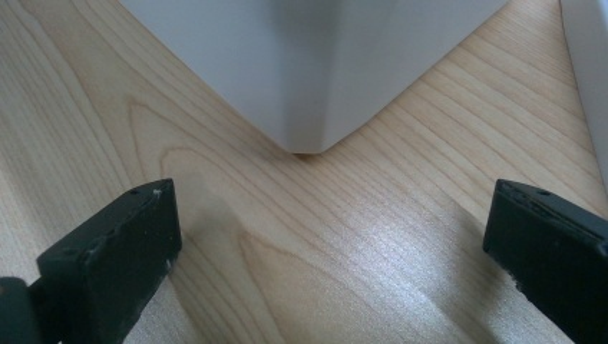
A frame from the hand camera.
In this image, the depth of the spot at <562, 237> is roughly 0.06 meters.
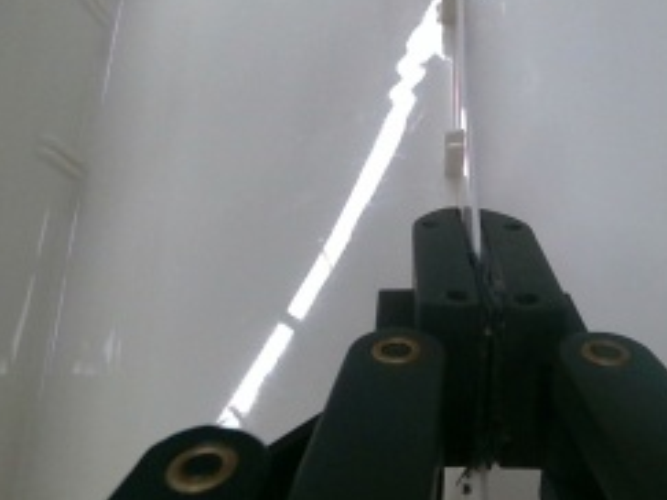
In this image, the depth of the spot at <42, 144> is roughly 0.19 meters.
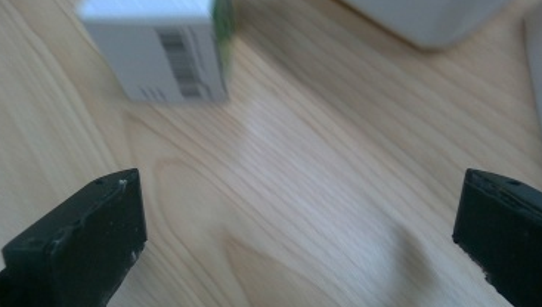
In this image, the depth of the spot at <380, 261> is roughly 0.11 meters.
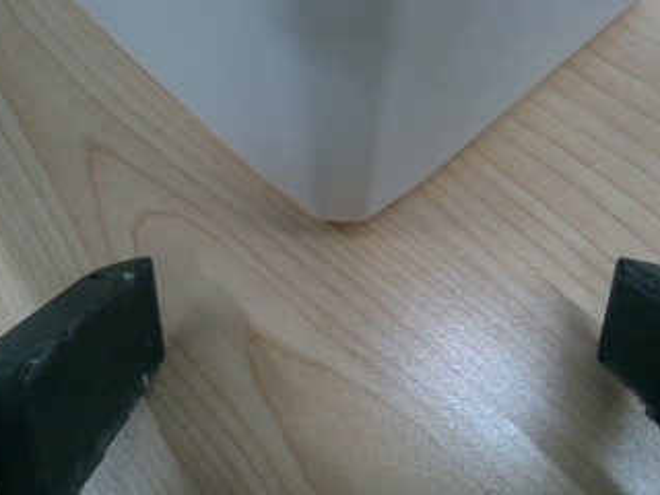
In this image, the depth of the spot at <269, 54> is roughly 0.06 meters.
